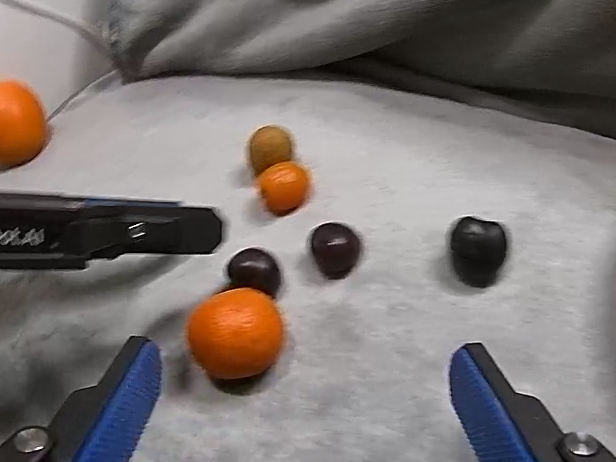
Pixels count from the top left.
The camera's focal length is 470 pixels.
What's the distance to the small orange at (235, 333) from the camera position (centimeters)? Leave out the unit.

16.4

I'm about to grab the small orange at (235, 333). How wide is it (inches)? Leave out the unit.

1.4

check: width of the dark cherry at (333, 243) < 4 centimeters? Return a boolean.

True

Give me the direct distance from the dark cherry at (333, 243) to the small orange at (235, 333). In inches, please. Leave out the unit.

2.4

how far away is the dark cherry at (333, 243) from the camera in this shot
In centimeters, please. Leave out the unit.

20.3

